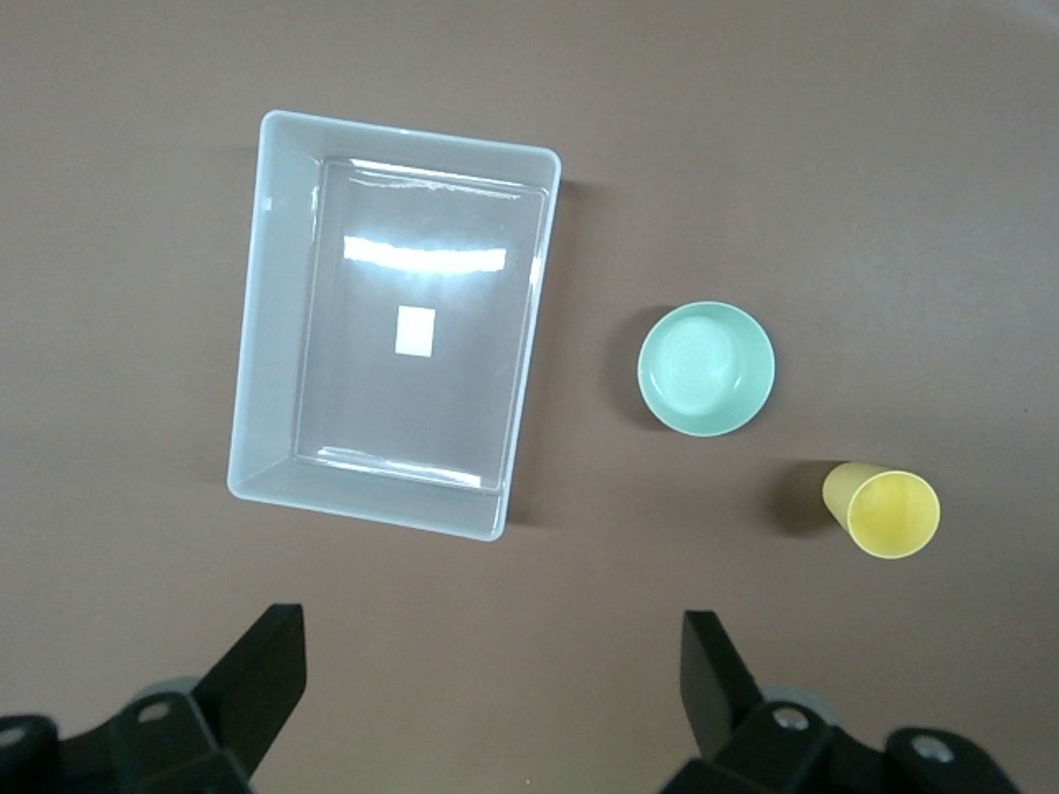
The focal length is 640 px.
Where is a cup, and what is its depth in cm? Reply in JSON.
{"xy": [887, 508], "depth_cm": 58.9}
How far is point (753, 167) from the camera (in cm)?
58.4
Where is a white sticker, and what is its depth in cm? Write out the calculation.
Pixel: (414, 321)
Opposite edges: (413, 354), (417, 308)
Size in the image = sqrt((417 - 413)**2 + (354 - 308)**2) = 46 px
Real size ~ 4.5 cm
Depth = focal length * real size / size in the image = 640 * 4.5 / 46 = 62.6 cm
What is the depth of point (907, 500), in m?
0.57
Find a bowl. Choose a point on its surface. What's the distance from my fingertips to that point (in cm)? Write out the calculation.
Where the fingertips would meet: at (494, 646), depth ~ 16.4 cm
Bowl: at (707, 359), depth ~ 60.8 cm
Ahead = object depth - fingertip depth = 60.8 - 16.4 = 44.4 cm
Right of the fingertips ~ 17.4 cm
Down from the fingertips ~ -10.4 cm
Straight-line distance = sqrt(ahead**2 + right**2 + down**2) = sqrt(44.4**2 + 17.4**2 + (-10.4)**2) = 48.8 cm
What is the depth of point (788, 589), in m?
0.64
